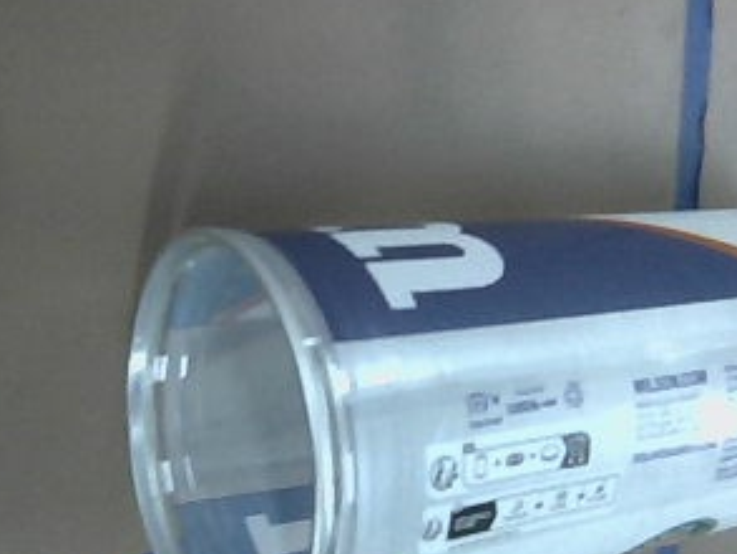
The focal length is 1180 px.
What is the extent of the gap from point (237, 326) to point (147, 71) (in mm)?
51

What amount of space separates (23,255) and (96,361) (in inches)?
1.06

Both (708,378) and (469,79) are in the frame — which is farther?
(469,79)

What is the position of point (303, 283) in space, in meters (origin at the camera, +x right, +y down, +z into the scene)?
(-0.011, 0.001, 0.192)

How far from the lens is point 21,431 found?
8.97 inches

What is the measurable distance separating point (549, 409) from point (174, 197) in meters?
0.085

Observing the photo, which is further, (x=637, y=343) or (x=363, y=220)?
(x=363, y=220)

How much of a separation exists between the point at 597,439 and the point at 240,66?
10.0 centimetres

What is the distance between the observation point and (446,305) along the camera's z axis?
20.2cm

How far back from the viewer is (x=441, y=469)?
0.191 meters

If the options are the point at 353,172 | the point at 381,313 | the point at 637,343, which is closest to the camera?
the point at 381,313

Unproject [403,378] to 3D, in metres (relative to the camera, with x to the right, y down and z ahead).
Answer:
(0.006, 0.016, 0.189)

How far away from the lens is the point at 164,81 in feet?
0.744

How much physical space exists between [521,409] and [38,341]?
9.4cm

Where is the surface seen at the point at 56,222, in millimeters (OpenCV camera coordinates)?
(-59, -10, 222)

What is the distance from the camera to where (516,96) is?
0.276 m

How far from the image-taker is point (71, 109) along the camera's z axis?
0.218m

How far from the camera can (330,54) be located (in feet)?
0.806

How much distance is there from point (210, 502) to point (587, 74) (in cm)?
13.7

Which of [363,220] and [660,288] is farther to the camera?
[363,220]

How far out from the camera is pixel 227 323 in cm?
22.4

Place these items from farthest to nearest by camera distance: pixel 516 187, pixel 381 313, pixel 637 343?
pixel 516 187 → pixel 637 343 → pixel 381 313

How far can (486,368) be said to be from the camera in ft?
0.650
